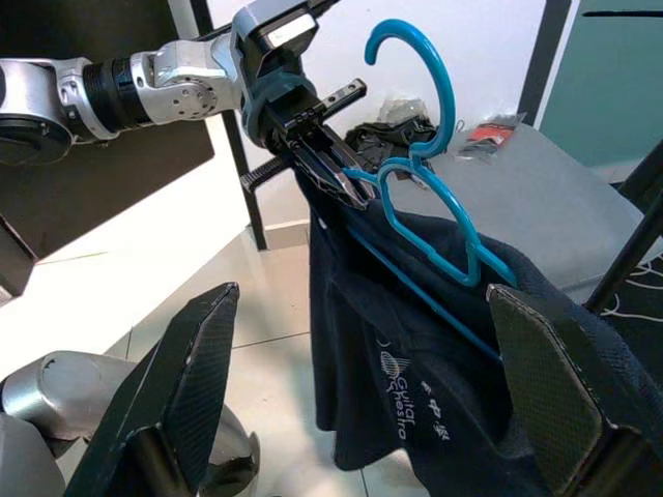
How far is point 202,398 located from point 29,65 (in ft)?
1.108

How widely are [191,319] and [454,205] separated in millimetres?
136

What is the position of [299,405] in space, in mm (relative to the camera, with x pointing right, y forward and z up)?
(-70, 934, -372)

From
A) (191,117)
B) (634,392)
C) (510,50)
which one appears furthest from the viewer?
(510,50)

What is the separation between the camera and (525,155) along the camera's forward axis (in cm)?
99.1

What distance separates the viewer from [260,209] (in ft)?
3.863

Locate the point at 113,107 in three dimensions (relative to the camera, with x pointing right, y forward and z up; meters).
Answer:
(-0.171, 0.328, 0.103)

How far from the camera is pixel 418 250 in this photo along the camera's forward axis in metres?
0.229

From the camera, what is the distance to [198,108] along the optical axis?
1.132 feet

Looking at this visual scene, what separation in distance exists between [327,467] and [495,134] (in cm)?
84.8

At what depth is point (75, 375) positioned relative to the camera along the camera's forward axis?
15.89 inches

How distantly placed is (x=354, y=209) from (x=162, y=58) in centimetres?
19.8

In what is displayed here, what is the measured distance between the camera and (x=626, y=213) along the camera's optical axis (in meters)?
0.859

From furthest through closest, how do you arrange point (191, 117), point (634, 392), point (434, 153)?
point (191, 117), point (434, 153), point (634, 392)

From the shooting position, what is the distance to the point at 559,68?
3.523 feet

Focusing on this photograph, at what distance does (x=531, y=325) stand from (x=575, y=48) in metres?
1.225

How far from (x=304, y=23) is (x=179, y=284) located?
1.074 metres

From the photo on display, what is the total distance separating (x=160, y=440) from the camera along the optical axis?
0.219 feet

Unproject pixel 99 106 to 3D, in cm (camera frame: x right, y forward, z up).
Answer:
(-18.0, 32.6, 10.4)

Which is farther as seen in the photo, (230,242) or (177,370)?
(230,242)

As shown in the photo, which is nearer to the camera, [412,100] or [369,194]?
[369,194]

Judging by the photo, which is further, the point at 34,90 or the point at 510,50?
the point at 510,50

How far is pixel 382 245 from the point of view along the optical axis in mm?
258
